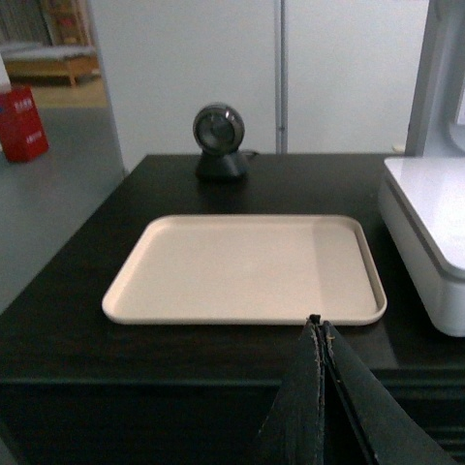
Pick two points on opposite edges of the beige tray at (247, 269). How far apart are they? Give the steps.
Real span ≈ 30.3 cm
Edge pixels: (121, 269), (375, 269)
Span in the image = 375 - 121 = 254 px
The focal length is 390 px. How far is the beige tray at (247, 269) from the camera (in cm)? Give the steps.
Distance = focal length · real span / span in the image = 390 · 30.3 / 254 = 46.5 cm
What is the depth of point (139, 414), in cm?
38.2
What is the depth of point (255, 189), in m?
0.69
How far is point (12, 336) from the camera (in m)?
0.39
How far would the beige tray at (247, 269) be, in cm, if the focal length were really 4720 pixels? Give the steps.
Distance = focal length · real span / span in the image = 4720 · 30.3 / 254 = 563.1 cm
